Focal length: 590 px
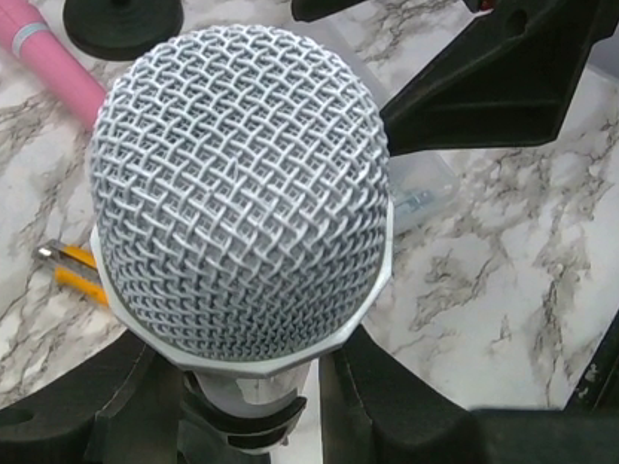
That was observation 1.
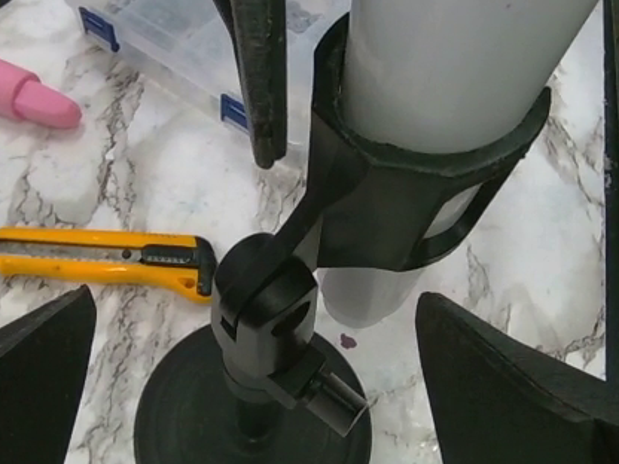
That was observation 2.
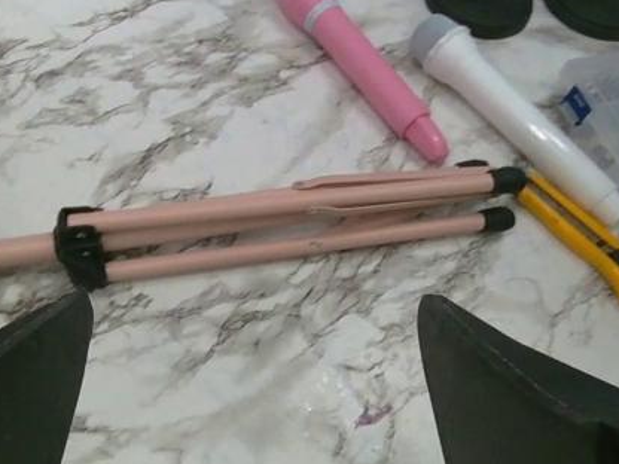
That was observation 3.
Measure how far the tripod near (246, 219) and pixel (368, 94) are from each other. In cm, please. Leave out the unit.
16.4
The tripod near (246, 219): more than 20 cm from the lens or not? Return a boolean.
true
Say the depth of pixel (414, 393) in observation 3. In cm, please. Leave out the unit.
39.3
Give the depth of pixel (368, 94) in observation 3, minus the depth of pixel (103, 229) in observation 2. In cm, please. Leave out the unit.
15.4
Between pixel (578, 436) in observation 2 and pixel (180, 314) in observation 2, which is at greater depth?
pixel (180, 314) in observation 2
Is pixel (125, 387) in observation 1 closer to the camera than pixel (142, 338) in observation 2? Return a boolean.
true
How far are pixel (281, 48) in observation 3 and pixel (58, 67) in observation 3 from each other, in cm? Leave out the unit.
19.9
